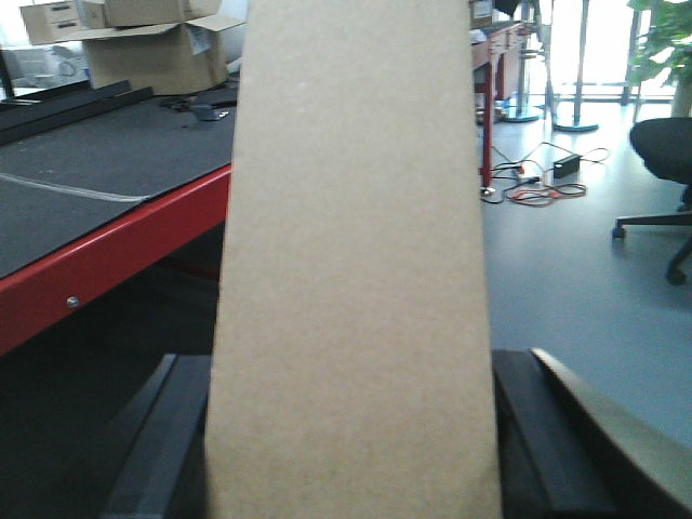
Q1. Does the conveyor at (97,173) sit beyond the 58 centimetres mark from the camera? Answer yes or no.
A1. yes

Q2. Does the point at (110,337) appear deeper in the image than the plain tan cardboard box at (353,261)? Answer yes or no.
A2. yes

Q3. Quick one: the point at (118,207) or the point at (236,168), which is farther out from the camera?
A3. the point at (118,207)

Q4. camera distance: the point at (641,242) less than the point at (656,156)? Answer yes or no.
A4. no

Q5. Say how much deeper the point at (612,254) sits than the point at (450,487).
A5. 209 centimetres

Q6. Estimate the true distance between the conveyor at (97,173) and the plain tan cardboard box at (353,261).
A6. 135 centimetres

